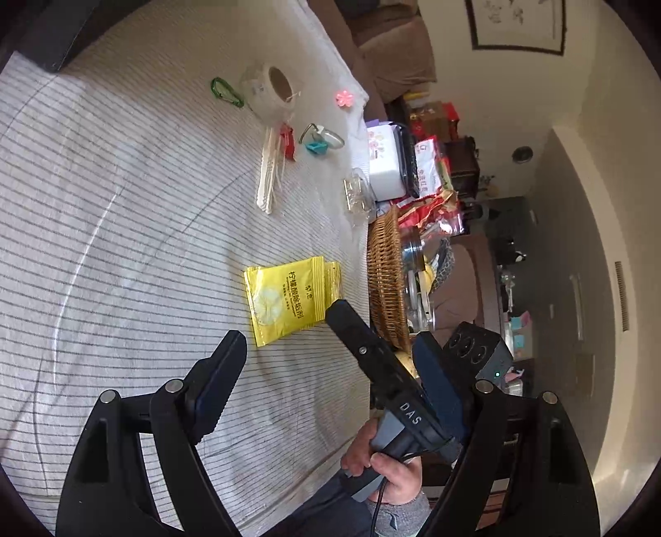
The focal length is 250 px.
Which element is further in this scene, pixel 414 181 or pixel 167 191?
pixel 414 181

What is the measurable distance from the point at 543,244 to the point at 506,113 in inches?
80.82

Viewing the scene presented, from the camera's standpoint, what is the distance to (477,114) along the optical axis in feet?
6.176

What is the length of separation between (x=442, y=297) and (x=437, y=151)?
128.6 cm

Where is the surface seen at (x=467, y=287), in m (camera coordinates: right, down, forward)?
(1.011, 0.157, 1.654)

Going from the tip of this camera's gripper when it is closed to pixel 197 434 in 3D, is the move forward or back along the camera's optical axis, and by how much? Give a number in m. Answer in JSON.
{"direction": "back", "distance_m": 0.069}

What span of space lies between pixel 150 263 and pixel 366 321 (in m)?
0.386

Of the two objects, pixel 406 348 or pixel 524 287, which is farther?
pixel 524 287

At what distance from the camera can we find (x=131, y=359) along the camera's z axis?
9.0 centimetres

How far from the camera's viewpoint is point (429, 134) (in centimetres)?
200.5

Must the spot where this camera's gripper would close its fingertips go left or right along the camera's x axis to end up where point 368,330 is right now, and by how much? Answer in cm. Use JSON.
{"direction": "right", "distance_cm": 3.0}

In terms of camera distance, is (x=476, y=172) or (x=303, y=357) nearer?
(x=303, y=357)

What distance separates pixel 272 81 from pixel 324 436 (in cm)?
38.6

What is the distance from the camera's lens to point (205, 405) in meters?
0.069

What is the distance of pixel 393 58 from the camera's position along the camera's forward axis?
1179mm

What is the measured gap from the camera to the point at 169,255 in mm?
123

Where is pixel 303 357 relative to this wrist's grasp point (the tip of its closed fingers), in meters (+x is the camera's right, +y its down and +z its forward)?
(-0.024, 0.057, 0.113)

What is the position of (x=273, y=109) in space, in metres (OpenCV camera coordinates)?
(-0.053, -0.150, 0.207)

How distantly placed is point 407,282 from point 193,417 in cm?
45.0

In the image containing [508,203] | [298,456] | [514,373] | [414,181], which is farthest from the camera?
[508,203]

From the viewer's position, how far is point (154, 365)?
0.102m

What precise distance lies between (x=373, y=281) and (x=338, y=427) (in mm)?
270

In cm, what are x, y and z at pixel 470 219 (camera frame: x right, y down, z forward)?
(197.0, -63.9, 309.5)

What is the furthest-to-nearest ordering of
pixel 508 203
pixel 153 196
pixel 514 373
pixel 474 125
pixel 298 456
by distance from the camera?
pixel 508 203
pixel 474 125
pixel 514 373
pixel 298 456
pixel 153 196

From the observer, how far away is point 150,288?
0.109 meters

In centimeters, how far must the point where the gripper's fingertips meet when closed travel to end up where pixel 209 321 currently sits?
7.5

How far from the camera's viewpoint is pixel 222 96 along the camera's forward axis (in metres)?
0.163
